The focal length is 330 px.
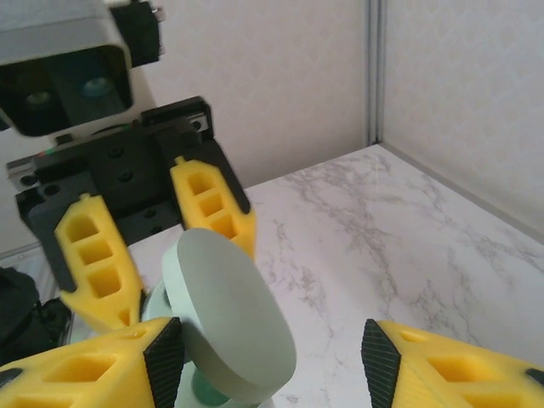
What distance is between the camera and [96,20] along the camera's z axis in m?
0.101

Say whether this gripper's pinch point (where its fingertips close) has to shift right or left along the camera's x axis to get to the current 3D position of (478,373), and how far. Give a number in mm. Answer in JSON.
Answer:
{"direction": "right", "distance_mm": 40}

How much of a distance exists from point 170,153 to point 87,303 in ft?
0.235

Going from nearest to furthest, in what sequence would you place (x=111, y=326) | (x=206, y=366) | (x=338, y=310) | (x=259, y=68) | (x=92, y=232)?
1. (x=206, y=366)
2. (x=111, y=326)
3. (x=92, y=232)
4. (x=338, y=310)
5. (x=259, y=68)

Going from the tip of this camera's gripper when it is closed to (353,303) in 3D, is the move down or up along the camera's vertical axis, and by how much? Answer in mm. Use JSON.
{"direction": "down", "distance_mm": 104}

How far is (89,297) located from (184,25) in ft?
1.977

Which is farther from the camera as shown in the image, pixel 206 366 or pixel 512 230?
pixel 512 230

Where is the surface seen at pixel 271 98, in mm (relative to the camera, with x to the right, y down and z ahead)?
(-4, -234, 736)

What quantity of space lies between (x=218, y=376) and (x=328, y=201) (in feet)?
1.949

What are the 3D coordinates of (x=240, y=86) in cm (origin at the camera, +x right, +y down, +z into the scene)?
(-6.8, -24.7, 69.7)

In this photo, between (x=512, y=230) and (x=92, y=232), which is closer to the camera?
(x=92, y=232)

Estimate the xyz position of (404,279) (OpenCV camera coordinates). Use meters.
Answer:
(0.192, 0.111, 0.486)

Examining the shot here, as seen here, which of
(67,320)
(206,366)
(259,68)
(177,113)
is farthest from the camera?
(259,68)

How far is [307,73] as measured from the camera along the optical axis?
28.98 inches

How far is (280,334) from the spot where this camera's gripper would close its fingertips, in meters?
0.014

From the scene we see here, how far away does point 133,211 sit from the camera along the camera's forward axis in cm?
18.2

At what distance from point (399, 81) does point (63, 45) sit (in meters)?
0.749

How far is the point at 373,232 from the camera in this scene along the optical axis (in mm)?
576

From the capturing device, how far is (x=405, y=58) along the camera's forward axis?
681mm

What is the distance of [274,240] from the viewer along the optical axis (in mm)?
600

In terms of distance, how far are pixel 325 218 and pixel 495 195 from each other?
30.5cm

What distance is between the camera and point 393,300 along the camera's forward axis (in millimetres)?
460

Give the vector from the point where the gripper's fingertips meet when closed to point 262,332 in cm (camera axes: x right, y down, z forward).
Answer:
(-0.4, 0.4, 0.9)

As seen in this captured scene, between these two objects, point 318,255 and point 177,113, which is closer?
point 177,113

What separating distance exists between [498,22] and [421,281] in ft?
1.280

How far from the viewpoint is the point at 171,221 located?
20.1 centimetres

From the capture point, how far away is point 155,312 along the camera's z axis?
118 mm
